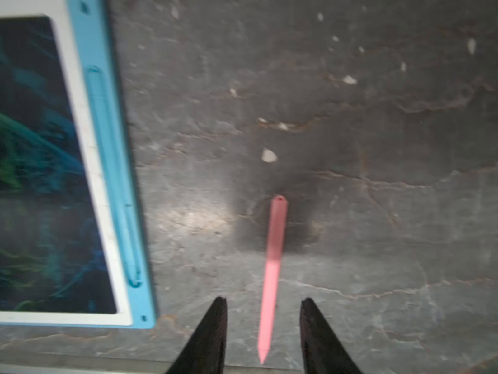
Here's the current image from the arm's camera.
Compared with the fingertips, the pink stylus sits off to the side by 0.3 cm right.
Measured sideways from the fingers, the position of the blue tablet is 13.9 cm left.
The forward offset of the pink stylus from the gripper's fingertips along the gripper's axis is 4.2 cm.
